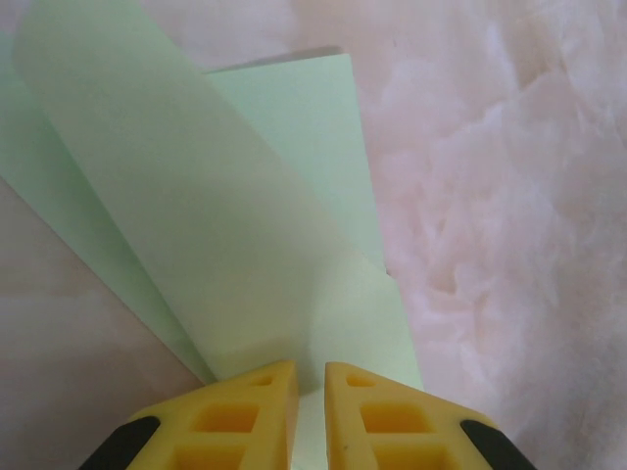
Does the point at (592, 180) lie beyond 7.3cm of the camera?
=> yes
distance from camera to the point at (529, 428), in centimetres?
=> 16.0cm, roughly.
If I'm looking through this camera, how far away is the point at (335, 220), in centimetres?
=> The camera is 9.8cm from the point at (335, 220).
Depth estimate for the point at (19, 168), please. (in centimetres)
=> Depth: 6.3cm.
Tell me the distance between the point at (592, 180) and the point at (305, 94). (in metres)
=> I get 0.147m.
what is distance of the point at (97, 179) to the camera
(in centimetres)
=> Roughly 6.7cm.
